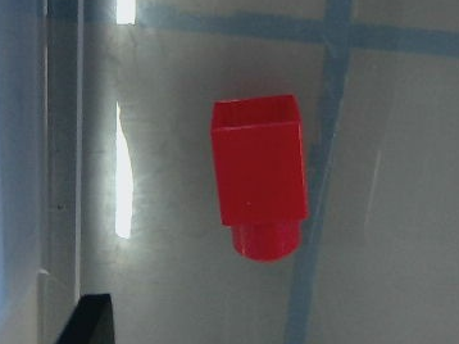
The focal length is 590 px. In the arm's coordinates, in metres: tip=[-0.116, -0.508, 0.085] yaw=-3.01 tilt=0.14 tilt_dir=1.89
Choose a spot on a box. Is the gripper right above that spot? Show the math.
Box: at (262, 170)
Spot straight below the gripper: (277, 224)
Error right in the image ≈ -0.005 m
Error up in the image ≈ 0.020 m
Image right, in the arm's axes = (cos(yaw), sin(yaw)) = (cos(-3.01), sin(-3.01)) = (-0.991, -0.131)
Image up, in the arm's axes = (-sin(yaw), cos(yaw)) = (0.131, -0.991)
Move = error right × image right + error up × image up = -0.005 × (-0.991, -0.131) + 0.020 × (0.131, -0.991) = (0.008, -0.019) m
Goal = tip + move = (-0.116, -0.508) + (0.008, -0.019) = (-0.108, -0.527) m
Length of the move = √(0.008² + (-0.019)²) = 0.021 m
Lined up (within 0.02 m)? 0.021 ≥ 0.02, so no
